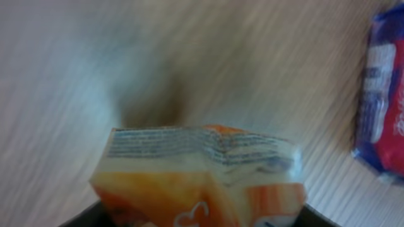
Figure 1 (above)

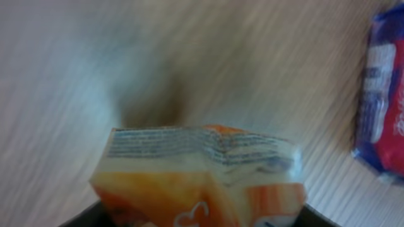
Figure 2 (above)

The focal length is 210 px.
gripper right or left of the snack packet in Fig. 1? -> left
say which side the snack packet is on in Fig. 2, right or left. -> right
